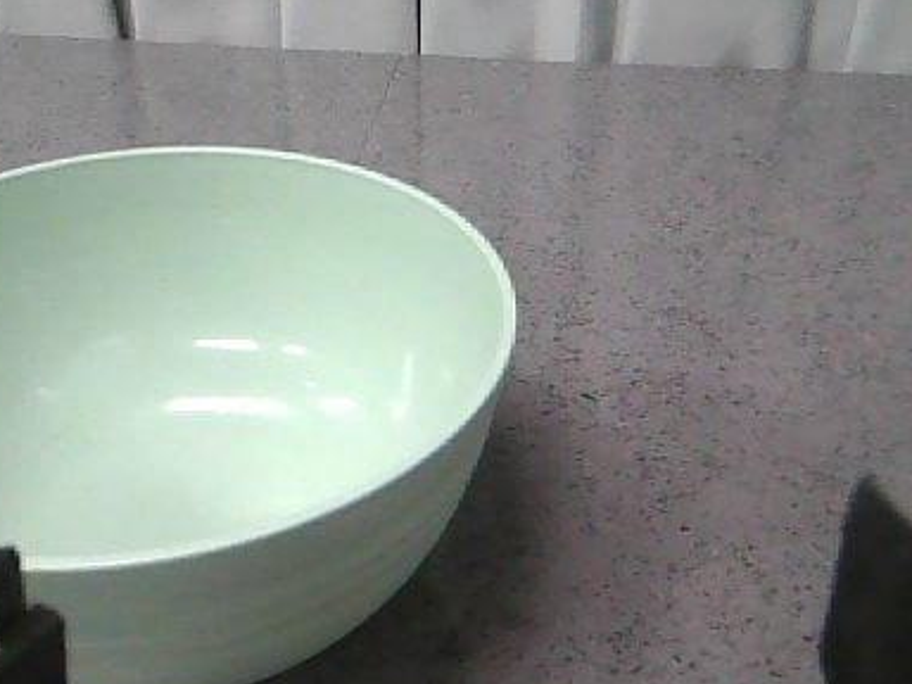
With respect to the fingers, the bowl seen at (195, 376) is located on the left.
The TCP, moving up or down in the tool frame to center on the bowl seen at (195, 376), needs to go 9.7 centimetres down.
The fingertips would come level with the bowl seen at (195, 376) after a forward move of 27.6 centimetres.
